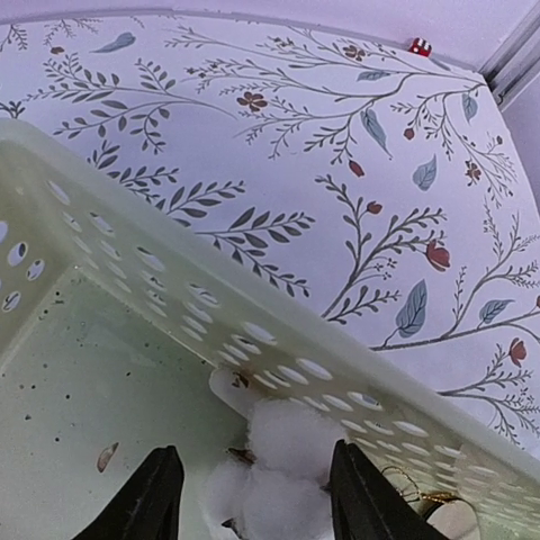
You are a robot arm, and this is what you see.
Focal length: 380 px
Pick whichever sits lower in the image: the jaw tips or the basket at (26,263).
In the image, the jaw tips appear lower than the basket at (26,263).
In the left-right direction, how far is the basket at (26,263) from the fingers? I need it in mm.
To line the gripper up with the basket at (26,263), it needs to move 77 millimetres left.
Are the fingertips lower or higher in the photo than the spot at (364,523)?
In the photo, the fingertips appear higher than the spot at (364,523).
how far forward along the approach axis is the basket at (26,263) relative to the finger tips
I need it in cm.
Along where the gripper points, the separation between its tips and the basket at (26,263) is 4.4 centimetres.
